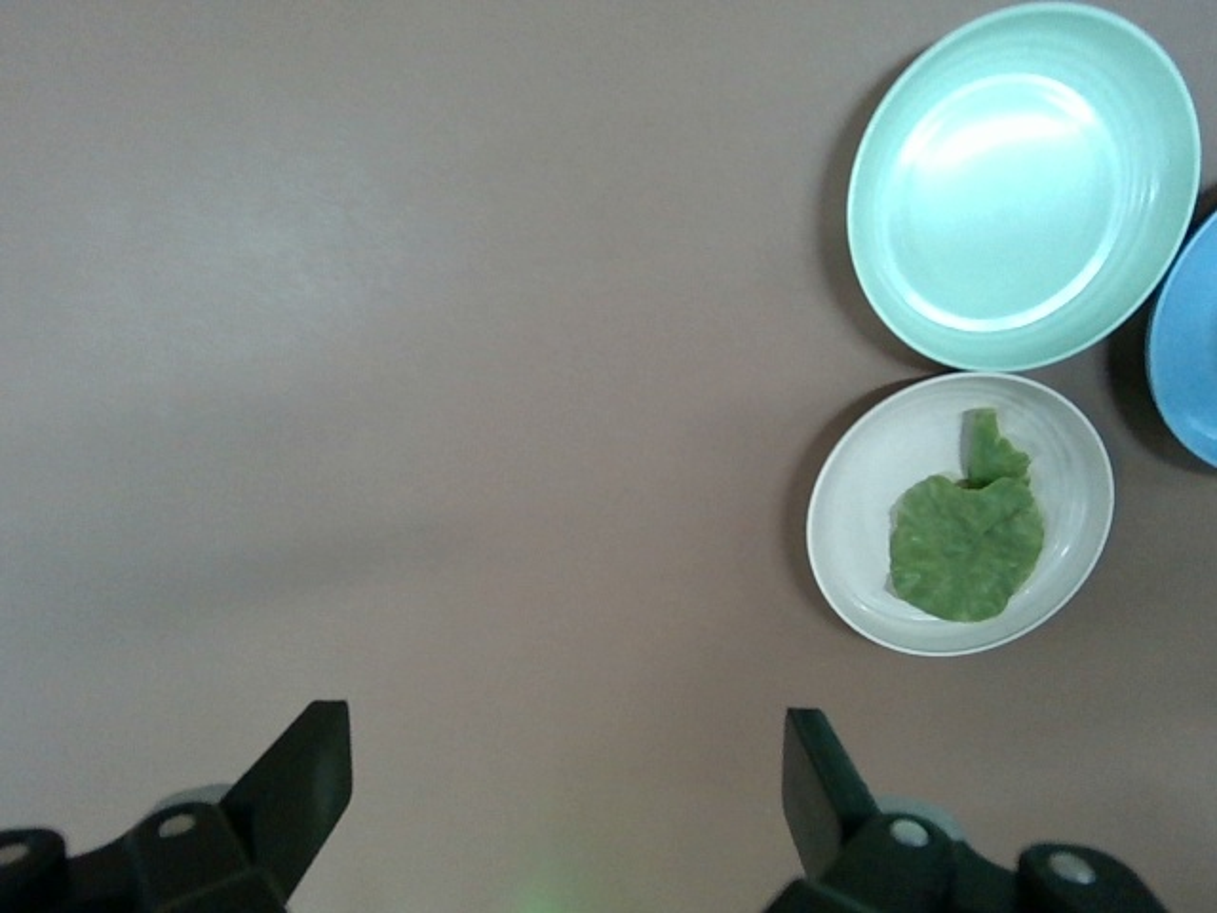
the green leaf located at (965, 543) distance to camera (mm) ... 494
the green leaf located at (965, 543) est. width (mm) ... 100
sensor-to-mint-green plate distance (mm) ... 434
